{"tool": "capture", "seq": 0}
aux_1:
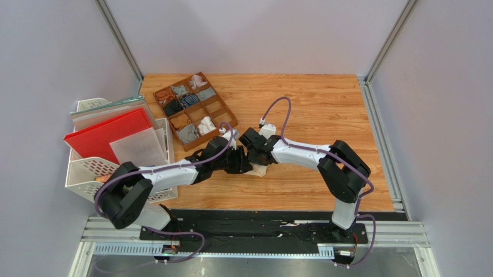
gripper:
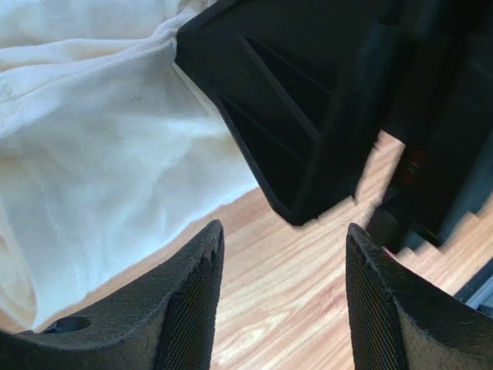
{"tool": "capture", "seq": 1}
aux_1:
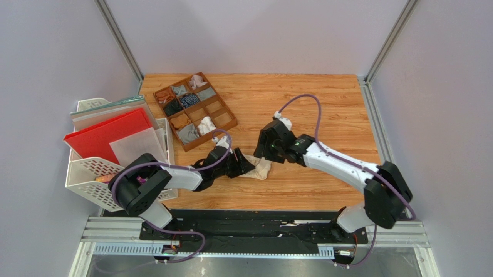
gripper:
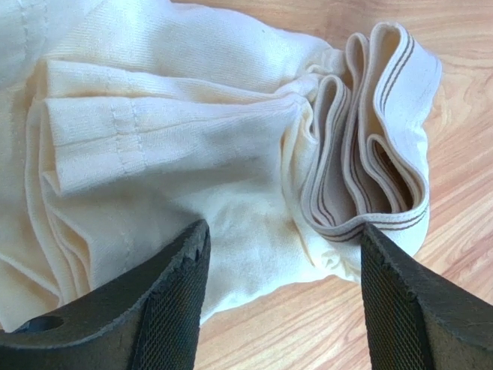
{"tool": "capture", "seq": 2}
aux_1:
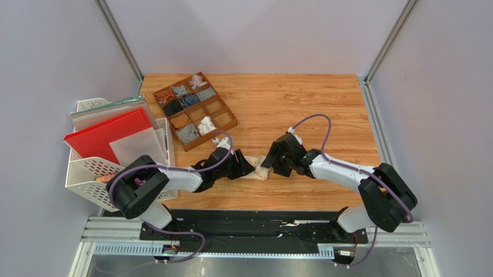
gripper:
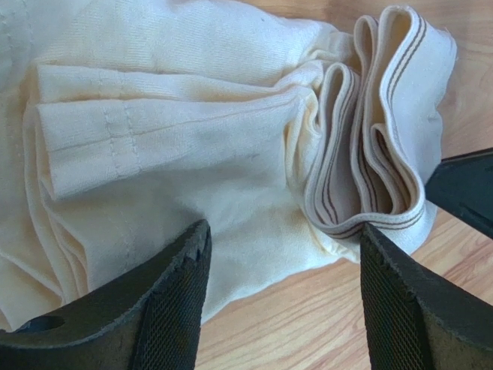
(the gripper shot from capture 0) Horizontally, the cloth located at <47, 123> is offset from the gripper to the left.
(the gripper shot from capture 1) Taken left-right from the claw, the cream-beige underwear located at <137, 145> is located three centimetres to the left.
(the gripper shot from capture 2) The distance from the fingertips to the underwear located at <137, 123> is six centimetres.
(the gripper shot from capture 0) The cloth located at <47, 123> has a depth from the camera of fifteen centimetres.
